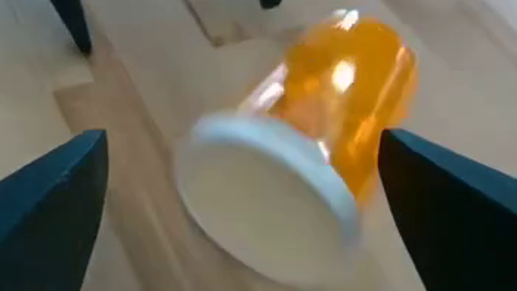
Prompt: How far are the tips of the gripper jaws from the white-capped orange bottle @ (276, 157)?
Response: 1.3 cm

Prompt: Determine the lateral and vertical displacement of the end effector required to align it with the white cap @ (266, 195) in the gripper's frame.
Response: right: 0.1 cm, down: 0.5 cm

